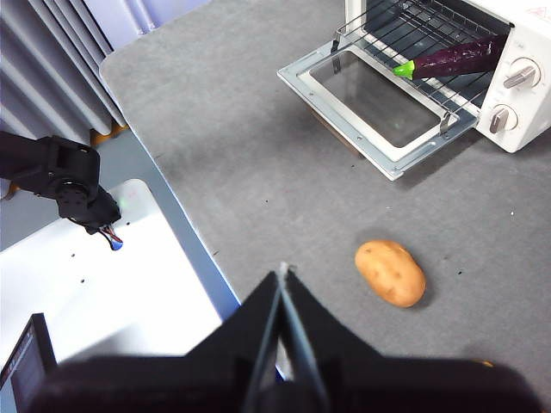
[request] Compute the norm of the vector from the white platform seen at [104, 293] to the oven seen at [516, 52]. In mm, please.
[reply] Best guess: 603 mm.
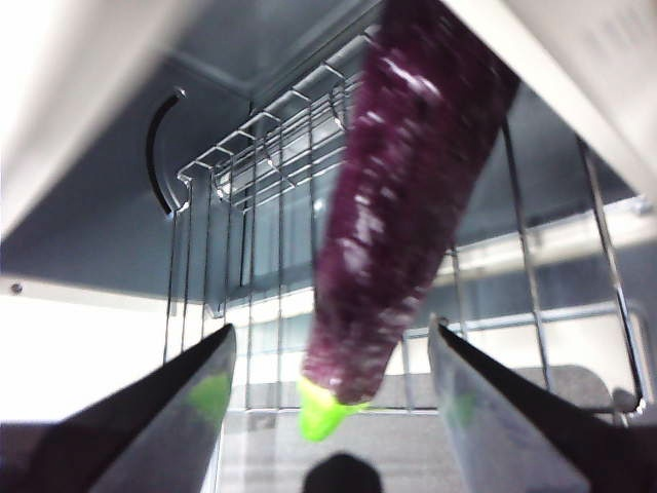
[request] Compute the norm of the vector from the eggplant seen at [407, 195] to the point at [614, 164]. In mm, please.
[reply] Best guess: 51 mm.
